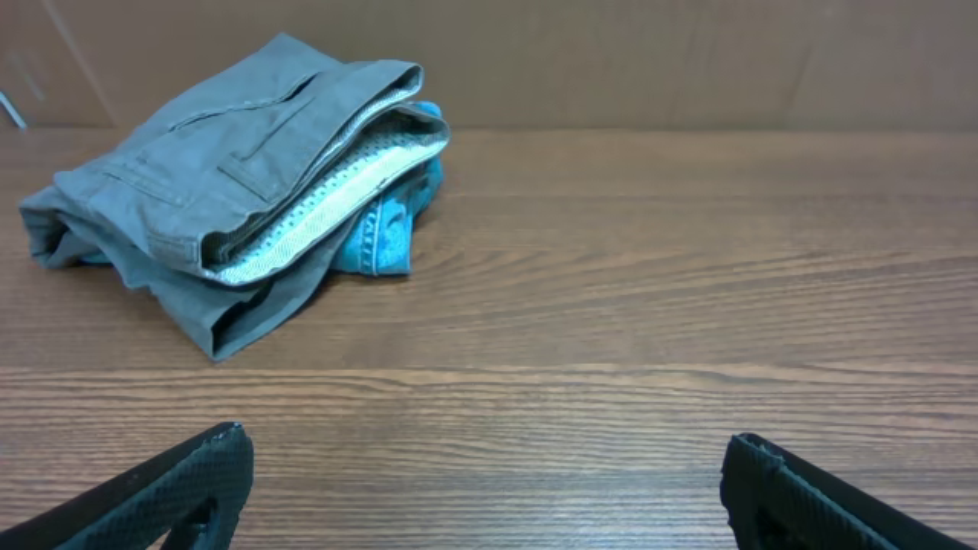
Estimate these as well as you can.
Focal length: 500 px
Question: Measure the gap from the fingertips to the light blue garment @ (x=375, y=252). Give it in millimeters. Roughly is fine. Answer in JSON.
Answer: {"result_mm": 286}

